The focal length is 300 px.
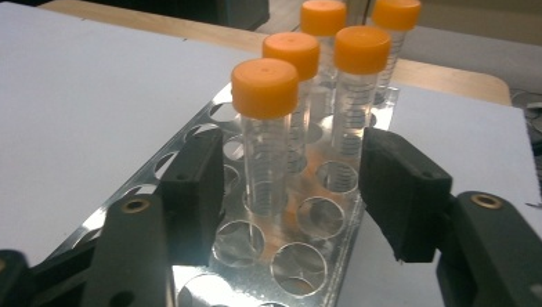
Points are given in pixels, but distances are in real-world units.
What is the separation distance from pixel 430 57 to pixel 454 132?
1.826 meters

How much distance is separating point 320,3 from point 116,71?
30.1 centimetres

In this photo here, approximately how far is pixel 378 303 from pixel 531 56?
233.5cm

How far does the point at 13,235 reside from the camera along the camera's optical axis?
199 millimetres

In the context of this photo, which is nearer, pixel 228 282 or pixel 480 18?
pixel 228 282

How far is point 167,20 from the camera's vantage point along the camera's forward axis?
52.1 cm

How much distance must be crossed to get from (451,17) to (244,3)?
3.512 feet

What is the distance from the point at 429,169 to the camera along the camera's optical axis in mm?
74

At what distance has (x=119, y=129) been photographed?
27.8cm

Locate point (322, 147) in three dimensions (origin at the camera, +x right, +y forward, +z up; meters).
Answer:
(0.026, 0.149, 0.003)

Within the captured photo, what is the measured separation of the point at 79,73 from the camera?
1.160ft

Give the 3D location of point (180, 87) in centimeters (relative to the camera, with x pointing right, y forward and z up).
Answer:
(-9.8, 32.7, 7.1)

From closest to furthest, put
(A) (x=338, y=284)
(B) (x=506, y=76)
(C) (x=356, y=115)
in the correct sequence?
(A) (x=338, y=284)
(C) (x=356, y=115)
(B) (x=506, y=76)

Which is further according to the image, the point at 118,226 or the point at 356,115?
the point at 356,115

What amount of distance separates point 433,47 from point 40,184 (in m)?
2.174

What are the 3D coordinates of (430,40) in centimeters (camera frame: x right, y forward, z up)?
(105.4, 197.6, 74.4)

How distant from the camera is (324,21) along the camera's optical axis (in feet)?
0.435

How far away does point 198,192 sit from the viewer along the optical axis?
74mm

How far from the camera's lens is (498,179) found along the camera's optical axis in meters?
0.230

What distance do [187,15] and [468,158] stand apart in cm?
150.8

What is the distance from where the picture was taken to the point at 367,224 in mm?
204

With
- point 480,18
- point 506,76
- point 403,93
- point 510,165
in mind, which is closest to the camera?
point 510,165

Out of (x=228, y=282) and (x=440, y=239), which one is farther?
(x=228, y=282)
